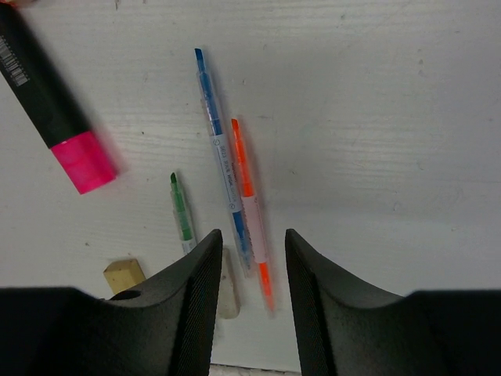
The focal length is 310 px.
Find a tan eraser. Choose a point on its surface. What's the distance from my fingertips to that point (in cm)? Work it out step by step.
Where the fingertips would meet: at (253, 230), depth ≈ 14.9 cm
Tan eraser: at (124, 275), depth ≈ 21.7 cm
Forward = object depth - fingertip depth = 21.7 - 14.9 = 6.8 cm
Right of the fingertips ≈ -9.3 cm
Down from the fingertips ≈ 4.1 cm
Total distance = √(forward² + right² + down²) = √(6.8² + (-9.3)² + 4.1²) = 12.2 cm
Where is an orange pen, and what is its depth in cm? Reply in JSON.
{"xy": [246, 188], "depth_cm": 18.6}
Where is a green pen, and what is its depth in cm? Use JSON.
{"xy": [181, 207], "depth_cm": 19.6}
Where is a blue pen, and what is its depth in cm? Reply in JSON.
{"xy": [224, 168], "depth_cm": 18.4}
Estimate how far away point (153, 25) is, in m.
0.158
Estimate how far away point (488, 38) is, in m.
0.144
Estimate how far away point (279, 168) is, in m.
0.183
